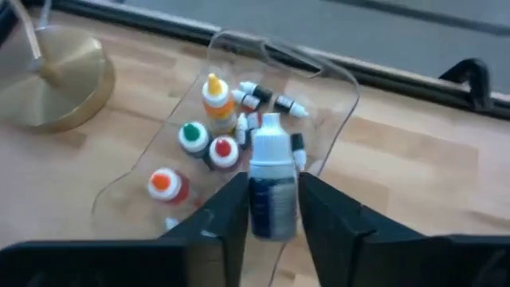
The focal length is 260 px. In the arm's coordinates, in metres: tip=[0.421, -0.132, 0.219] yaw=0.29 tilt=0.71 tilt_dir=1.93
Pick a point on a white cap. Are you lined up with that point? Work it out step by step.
White cap: at (271, 143)
Where the gripper would land if it went straight down: (279, 187)
Error right in the image ≈ -0.004 m
Error up in the image ≈ 0.013 m
Image right, in the arm's axes = (cos(yaw), sin(yaw)) = (cos(0.29), sin(0.29)) = (0.958, 0.286)
Image up, in the arm's axes = (-sin(yaw), cos(yaw)) = (-0.286, 0.958)
Move = error right × image right + error up × image up = -0.004 × (0.958, 0.286) + 0.013 × (-0.286, 0.958) = (-0.008, 0.011) m
Goal = tip + move = (0.421, -0.132) + (-0.008, 0.011) = (0.413, -0.121) m
Length of the move = √((-0.008)² + 0.011²) = 0.014 m
Lined up (within 0.02 m)? 0.014 < 0.02, so yes
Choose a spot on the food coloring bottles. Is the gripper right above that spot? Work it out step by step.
Food coloring bottles: at (224, 151)
Where the gripper would land if it went straight down: (279, 187)
Error right in the image ≈ -0.047 m
Error up in the image ≈ 0.057 m
Image right, in the arm's axes = (cos(yaw), sin(yaw)) = (cos(0.29), sin(0.29)) = (0.958, 0.286)
Image up, in the arm's axes = (-sin(yaw), cos(yaw)) = (-0.286, 0.958)
Move = error right × image right + error up × image up = -0.047 × (0.958, 0.286) + 0.057 × (-0.286, 0.958) = (-0.061, 0.041) m
Goal = tip + move = (0.421, -0.132) + (-0.061, 0.041) = (0.360, -0.091) m
Length of the move = √((-0.061)² + 0.041²) = 0.073 m
Lined up (within 0.02 m)? 0.073 ≥ 0.02, so no
